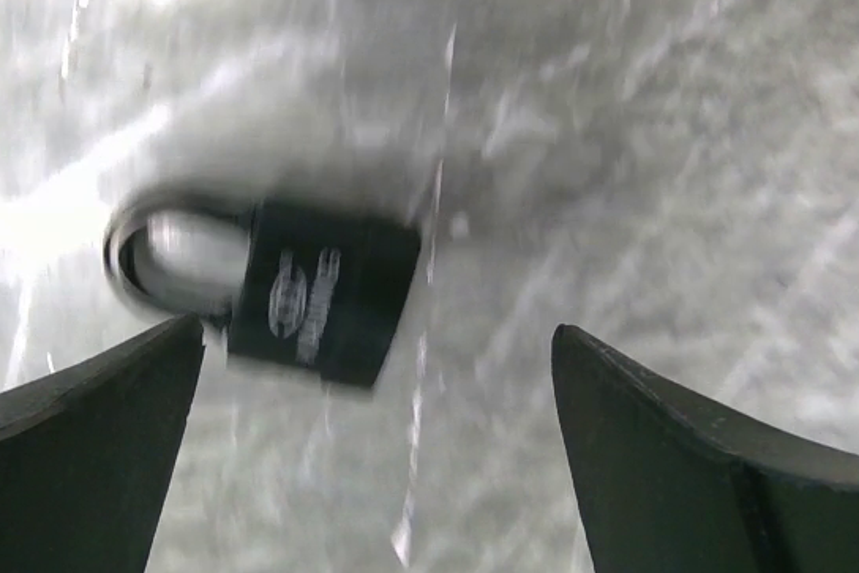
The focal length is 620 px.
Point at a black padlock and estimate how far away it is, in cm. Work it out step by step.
Location: (327, 280)
Opposite edges: (108, 232), (401, 311)
Span in the image = √((401 − 108)² + (311 − 232)²) = 303 px
Actual span ≈ 9.3 cm
Distance from the camera = focal length × actual span / span in the image = 620 × 9.3 / 303 = 19.0 cm
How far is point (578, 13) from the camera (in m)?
0.187
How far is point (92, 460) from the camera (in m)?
0.097
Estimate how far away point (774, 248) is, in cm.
23.2
